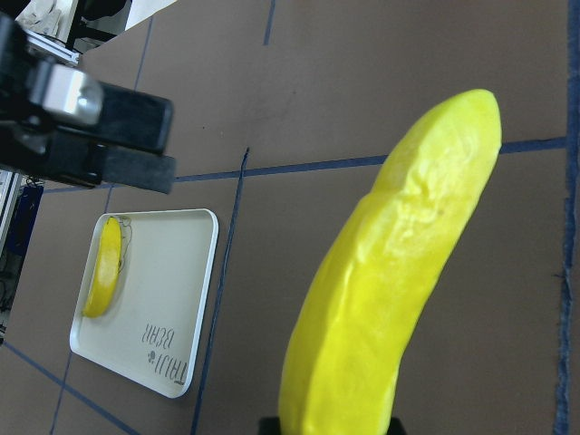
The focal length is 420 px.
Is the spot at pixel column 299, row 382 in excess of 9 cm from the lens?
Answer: Yes
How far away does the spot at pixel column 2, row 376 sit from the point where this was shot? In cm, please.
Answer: 100.9
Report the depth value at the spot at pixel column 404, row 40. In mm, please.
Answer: 473
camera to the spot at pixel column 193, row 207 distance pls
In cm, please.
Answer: 66.4
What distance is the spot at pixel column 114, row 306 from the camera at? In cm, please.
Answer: 74.2
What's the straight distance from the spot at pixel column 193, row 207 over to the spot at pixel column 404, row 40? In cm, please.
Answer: 38.8
